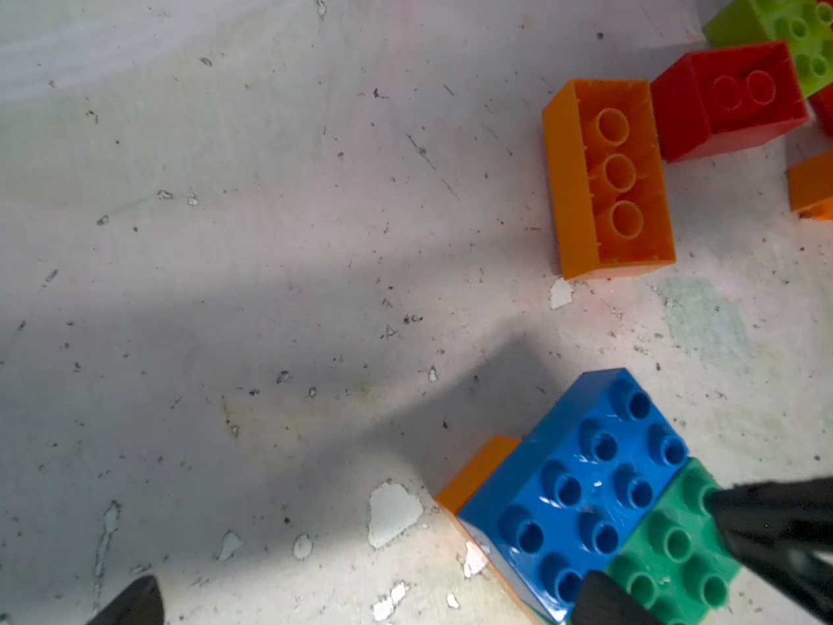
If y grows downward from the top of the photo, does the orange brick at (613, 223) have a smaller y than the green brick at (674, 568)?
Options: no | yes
yes

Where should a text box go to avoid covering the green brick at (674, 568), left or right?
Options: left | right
left

